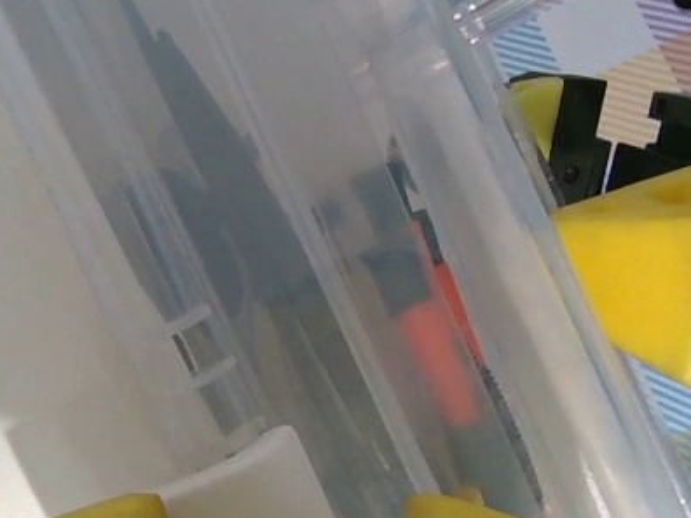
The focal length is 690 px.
Query: Check whether point (311, 403) lies at a greater depth than point (637, 51).
Result: No.
Query: Compute the depth of the orange handle located at (435, 351) in camera coordinates. No need to be exact. Don't use digits.
Result: Eleven centimetres.
Query: Tell me the distance between point (637, 51) and the orange handle located at (435, 351). No need to be exact. Don't use digits.
Result: Seventy-one centimetres.
Query: How far into the scene is point (72, 9), counting from the camera? No need to be exact. Don't use digits.
Result: Ten centimetres.
Query: Distance of point (152, 81) from the lens? No need to be exact. Don't use digits.
Result: Eleven centimetres.
Query: distance from camera to point (72, 98)? No need to be exact. Don't use digits.
Result: Ten centimetres.
Query: Estimate depth: point (2, 7). No need to be exact. Don't use digits.
Result: Ten centimetres.
